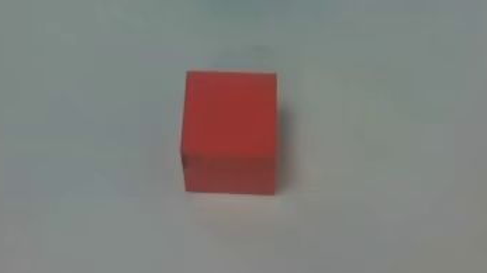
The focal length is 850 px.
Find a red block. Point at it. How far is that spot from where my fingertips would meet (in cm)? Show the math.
Where the fingertips would meet: at (214, 234), depth ≈ 12.0 cm
Red block: at (230, 130), depth ≈ 35.7 cm
Ahead = object depth − fingertip depth = 35.7 − 12.0 = 23.7 cm
Right of the fingertips ≈ 1.6 cm
Down from the fingertips ≈ 1.7 cm
Straight-line distance = √(ahead² + right² + down²) = √(23.7² + 1.6² + 1.7²) = 23.8 cm
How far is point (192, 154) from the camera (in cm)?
35.4
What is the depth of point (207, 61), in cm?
42.4
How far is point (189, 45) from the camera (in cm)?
43.0
